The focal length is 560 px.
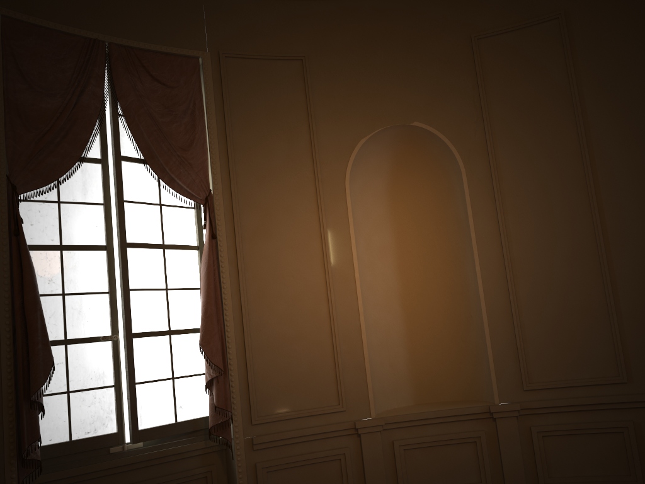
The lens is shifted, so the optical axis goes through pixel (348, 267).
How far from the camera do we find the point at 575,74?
166 inches

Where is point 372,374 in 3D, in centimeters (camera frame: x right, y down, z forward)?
(19, 83, 438)

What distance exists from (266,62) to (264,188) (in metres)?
1.03

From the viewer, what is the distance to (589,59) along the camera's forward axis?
4.18 m

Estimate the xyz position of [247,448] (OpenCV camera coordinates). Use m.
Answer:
(-0.70, 1.27, 3.92)

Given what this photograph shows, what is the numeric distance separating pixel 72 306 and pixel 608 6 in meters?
4.36

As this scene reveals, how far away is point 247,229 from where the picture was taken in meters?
4.16

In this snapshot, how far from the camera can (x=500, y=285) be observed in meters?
4.26

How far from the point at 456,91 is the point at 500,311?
5.86 ft

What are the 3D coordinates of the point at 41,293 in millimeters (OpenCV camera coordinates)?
(-1965, 164, 3583)

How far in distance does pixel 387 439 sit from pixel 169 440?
1.56 m

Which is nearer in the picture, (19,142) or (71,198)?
(19,142)

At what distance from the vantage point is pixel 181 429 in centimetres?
388

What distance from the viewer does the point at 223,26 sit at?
4347 millimetres

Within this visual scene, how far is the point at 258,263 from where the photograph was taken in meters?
4.15

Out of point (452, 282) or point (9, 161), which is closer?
point (9, 161)

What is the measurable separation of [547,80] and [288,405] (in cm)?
314

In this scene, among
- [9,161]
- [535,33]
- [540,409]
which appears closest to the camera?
[9,161]

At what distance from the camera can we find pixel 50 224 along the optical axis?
12.1ft

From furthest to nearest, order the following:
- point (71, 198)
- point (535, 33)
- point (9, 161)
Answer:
point (535, 33), point (71, 198), point (9, 161)

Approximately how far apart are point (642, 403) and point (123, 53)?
439 centimetres

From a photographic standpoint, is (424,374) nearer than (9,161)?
No

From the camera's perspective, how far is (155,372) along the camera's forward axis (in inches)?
151
